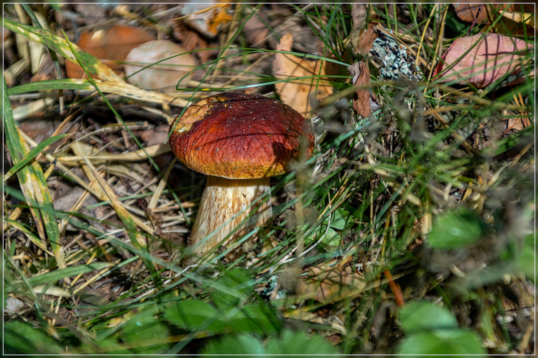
Before I go further, how long is the pink veined leaf @ x=482, y=59?
A) 2.2 in
B) 0.8 in
C) 1.3 in
A
Find the true width of the mushroom @ x=236, y=161.
A) 3.8 in
B) 2.5 in
C) 5.8 in
D) 1.6 in
B
how far away is the dry grass blade @ x=32, y=183 from the camera in this shot
A) 2.6 in
B) 9.3 in
C) 4.9 in
B
Give the true size of the mushroom @ x=236, y=161 along its longest axis.
A) 6.1 in
B) 3.7 in
B
